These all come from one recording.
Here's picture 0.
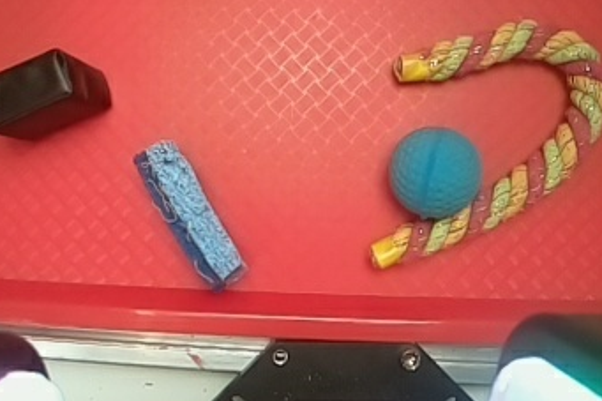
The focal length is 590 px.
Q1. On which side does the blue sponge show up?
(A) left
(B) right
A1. A

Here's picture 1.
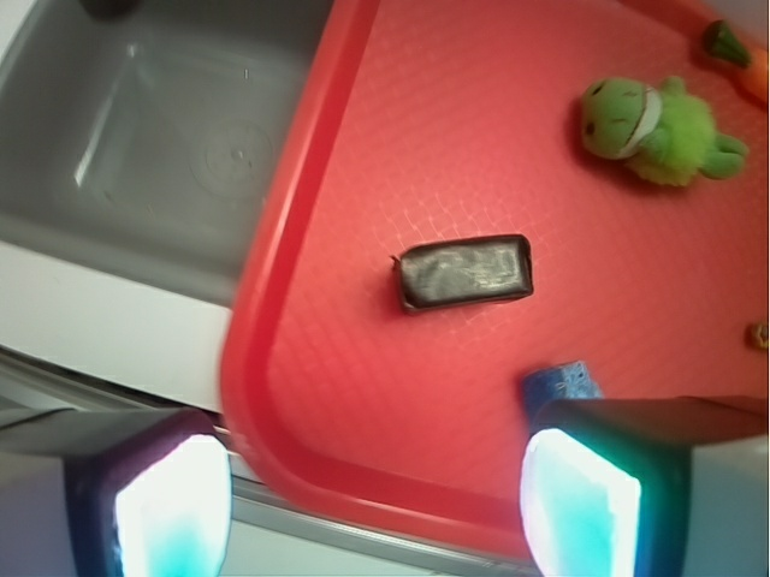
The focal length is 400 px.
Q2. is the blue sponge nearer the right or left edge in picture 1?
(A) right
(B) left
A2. A

